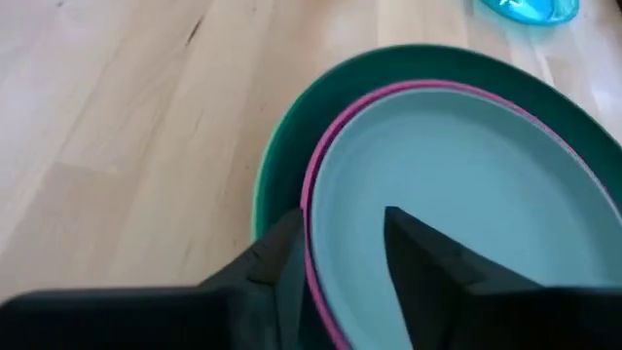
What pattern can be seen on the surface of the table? It has a streaky grain with a few darker marks and faint seams between strips.
How far is the grey-teal plate @ [457, 184] from me, looking through this camera? (Unit: millimetres) Format: JSON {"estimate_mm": 203}
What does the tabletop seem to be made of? It seems to be made of light-coloured wood.
depth of pixel [541, 35]
(Unit: millimetres) Format: JSON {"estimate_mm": 325}
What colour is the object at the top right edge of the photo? It is bright turquoise blue.
